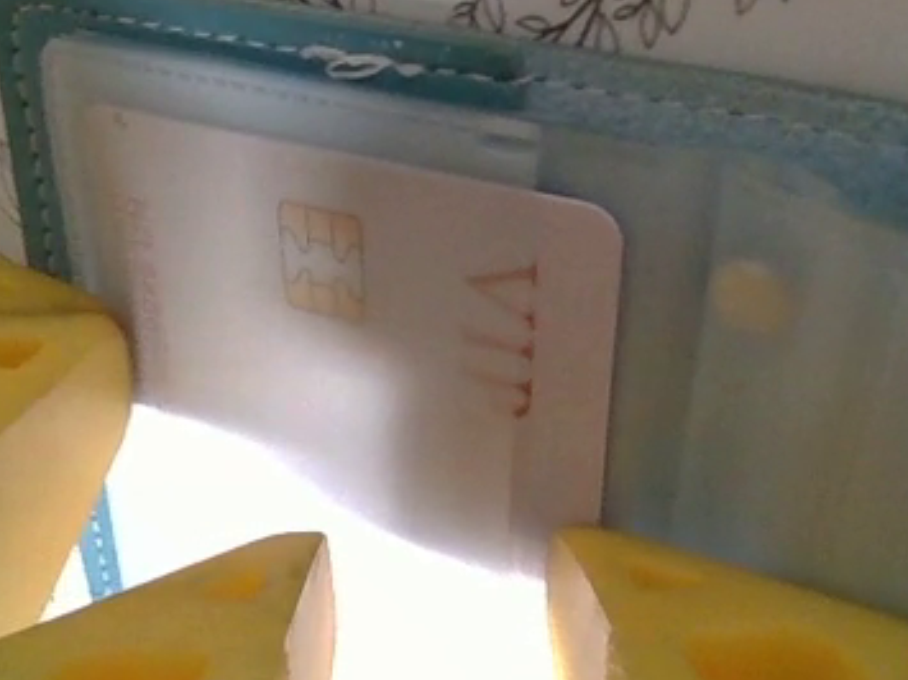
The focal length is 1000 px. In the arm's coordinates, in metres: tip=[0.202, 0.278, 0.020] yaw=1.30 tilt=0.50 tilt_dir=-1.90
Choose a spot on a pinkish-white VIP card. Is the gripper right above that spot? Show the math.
Pinkish-white VIP card: pixel (397, 323)
Where the gripper would land: (473, 539)
Gap right in the picture ≈ -0.007 m
Gap up in the picture ≈ 0.023 m
Picture right, in the arm's axes = (cos(yaw), sin(yaw)) = (cos(1.30), sin(1.30)) = (0.267, 0.964)
Picture up, in the arm's axes = (-sin(yaw), cos(yaw)) = (-0.964, 0.267)
Move = gap right × picture right + gap up × picture up = -0.007 × (0.267, 0.964) + 0.023 × (-0.964, 0.267) = (-0.024, -0.001) m
Target = tip + move = (0.202, 0.278) + (-0.024, -0.001) = (0.178, 0.277) m
Length of the move = √((-0.024)² + (-0.001)²) = 0.024 m
Lined up (within 0.02 m)? 0.024 ≥ 0.02, so no
